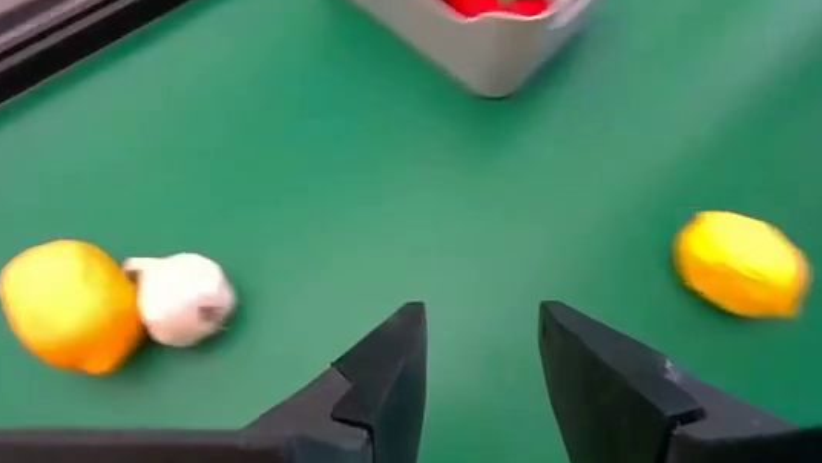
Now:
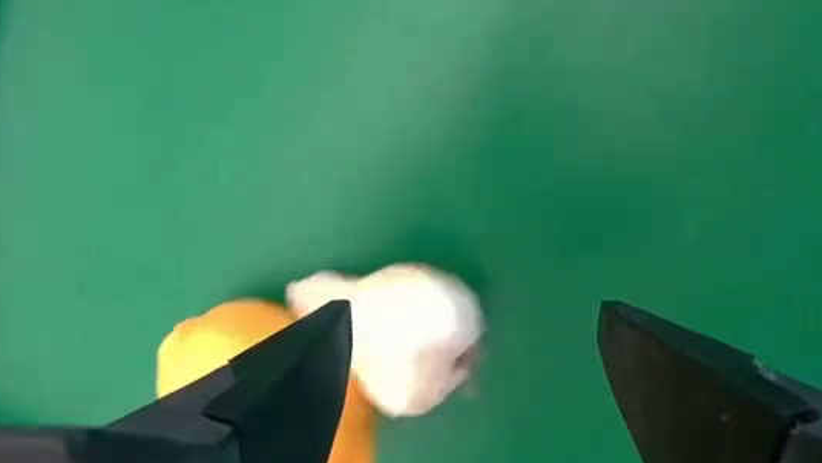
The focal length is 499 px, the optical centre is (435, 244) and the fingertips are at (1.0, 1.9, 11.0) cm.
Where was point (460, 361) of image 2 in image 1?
[208, 313]
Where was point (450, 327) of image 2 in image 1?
[208, 290]
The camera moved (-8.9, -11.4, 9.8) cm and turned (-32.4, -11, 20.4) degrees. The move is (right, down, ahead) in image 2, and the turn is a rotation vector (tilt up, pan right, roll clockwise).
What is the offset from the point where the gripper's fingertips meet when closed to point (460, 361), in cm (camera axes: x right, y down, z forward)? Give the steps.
In image 1: (208, 313)
Lens distortion: small
With the camera's turn undone = (208, 313) rotated by (32.4, 11, -20.4) degrees = (295, 88)
Parallax in y = 88 - 361 = -273 px
Pixels from centre = 88 - 244 = -156 px
Depth = (focal length * move down - pixels from centre * move ahead) / parallax = (499 * (-11.4) - (-156) * 9.8) / (-273) = (-5688.6 - (-1528.8)) / (-273) = -4159.8 / (-273) = 15.2 cm
Right of the camera = (x - centre x) * depth / focal length = (460 - 435) * 15.2 / 499 = 0.8 cm
Down from the camera = (y - centre y) * depth / focal length = (361 - 244) * 15.2 / 499 = 3.6 cm
Offset = (right, down, depth) - fingertips = (0.8, 3.6, 15.2) - (1.0, 1.9, 11.0) = (-0.2, 1.7, 4.2) cm
Between the fingers? no
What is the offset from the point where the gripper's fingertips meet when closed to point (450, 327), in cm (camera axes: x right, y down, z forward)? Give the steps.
In image 1: (208, 290)
Lens distortion: small
With the camera's turn undone = (208, 290) rotated by (32.4, 11, -20.4) degrees = (283, 66)
Parallax in y = 66 - 327 = -261 px
Pixels from centre = 66 - 244 = -178 px
Depth = (focal length * move down - pixels from centre * move ahead) / parallax = (499 * (-11.4) - (-178) * 9.8) / (-261) = (-5688.6 - (-1744.4)) / (-261) = -3944.2 / (-261) = 15.1 cm
Right of the camera = (x - centre x) * depth / focal length = (450 - 435) * 15.1 / 499 = 0.5 cm
Down from the camera = (y - centre y) * depth / focal length = (327 - 244) * 15.1 / 499 = 2.5 cm
Offset = (right, down, depth) - fingertips = (0.5, 2.5, 15.1) - (1.0, 1.9, 11.0) = (-0.5, 0.6, 4.1) cm
Between the fingers? no
